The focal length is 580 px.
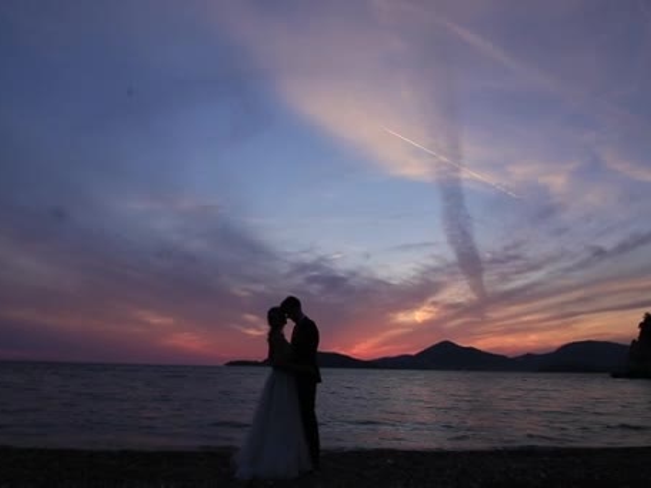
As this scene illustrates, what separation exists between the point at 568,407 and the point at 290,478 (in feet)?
120

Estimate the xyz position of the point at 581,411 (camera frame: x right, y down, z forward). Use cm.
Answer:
(1570, 1037, 3678)

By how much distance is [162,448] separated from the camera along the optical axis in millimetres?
15325

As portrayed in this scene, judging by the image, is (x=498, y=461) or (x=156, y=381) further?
(x=156, y=381)

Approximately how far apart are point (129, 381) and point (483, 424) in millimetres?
56258

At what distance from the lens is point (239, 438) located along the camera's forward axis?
1821 cm

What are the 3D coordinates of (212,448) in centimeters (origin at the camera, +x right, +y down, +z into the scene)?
(-307, 555, 1546)

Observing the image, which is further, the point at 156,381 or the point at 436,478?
the point at 156,381

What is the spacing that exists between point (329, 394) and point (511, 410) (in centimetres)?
1900

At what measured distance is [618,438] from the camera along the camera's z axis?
22.1m

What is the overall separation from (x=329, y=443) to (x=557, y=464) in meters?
6.88

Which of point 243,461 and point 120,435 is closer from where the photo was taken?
point 243,461

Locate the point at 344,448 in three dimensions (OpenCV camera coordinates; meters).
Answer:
(0.52, 5.67, 16.06)

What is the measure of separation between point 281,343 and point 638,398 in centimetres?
5624

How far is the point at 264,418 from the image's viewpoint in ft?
33.4

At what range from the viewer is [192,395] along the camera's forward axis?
43369mm

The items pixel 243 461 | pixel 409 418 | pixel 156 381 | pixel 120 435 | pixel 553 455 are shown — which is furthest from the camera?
pixel 156 381

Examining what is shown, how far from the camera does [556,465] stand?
508 inches

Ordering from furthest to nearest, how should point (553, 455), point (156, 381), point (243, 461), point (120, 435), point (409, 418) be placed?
point (156, 381), point (409, 418), point (120, 435), point (553, 455), point (243, 461)

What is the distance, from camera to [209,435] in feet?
62.0

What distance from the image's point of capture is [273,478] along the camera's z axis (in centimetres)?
979

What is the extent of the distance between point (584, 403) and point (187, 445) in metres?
40.4

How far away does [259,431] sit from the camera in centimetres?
1016
